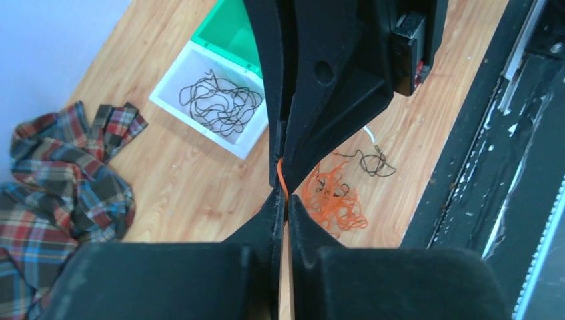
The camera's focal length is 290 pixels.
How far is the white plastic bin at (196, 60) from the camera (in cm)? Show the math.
Real span ≈ 11.8 cm
Edge pixels: (196, 129), (237, 65)
Span in the image = √((237 - 196)² + (129 - 65)²) = 76 px
Distance = focal length × real span / span in the image = 290 × 11.8 / 76 = 45.0 cm
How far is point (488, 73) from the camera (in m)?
0.451
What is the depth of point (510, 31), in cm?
46.0
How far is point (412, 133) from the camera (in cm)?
45.1
